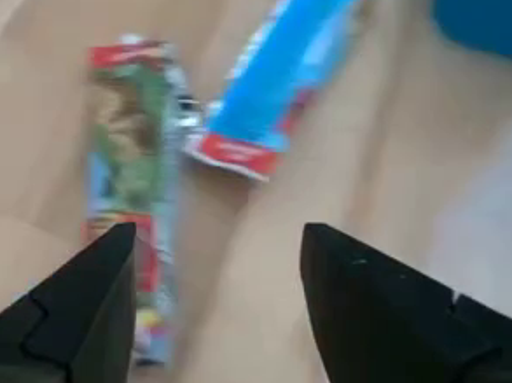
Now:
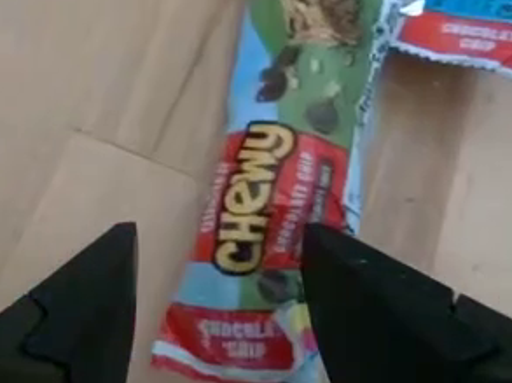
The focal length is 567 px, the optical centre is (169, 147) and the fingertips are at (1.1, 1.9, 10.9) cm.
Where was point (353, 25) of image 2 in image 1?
[151, 141]
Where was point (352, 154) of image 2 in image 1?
[157, 223]
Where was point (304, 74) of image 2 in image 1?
[125, 177]
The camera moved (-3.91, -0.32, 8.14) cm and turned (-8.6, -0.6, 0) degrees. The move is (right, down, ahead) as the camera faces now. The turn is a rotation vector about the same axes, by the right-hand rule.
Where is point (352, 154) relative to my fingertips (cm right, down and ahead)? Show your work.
Same point in image 1: (157, 223)
Lens distortion: small
Without the rotation = (157, 223) rotated by (8.6, 0.6, 0) degrees = (163, 137)
Parallax in x = 163 - 352 = -189 px
Pixels from centre = 163 - 169 = -6 px
Depth = (focal length * move right - pixels from centre * move ahead) / parallax = (567 * (-3.91) - (-6) * 8.14) / (-189) = (-2216.97 - (-48.84)) / (-189) = -2168.13 / (-189) = 11.5 cm
Right of the camera = (x - centre x) * depth / focal length = (352 - 169) * 11.5 / 567 = 3.7 cm
Down from the camera = (y - centre y) * depth / focal length = (154 - 147) * 11.5 / 567 = 0.1 cm
Offset = (right, down, depth) - fingertips = (3.7, 0.1, 11.5) - (1.1, 1.9, 10.9) = (2.6, -1.8, 0.6) cm
Would the fingertips close on that exact spot? maybe
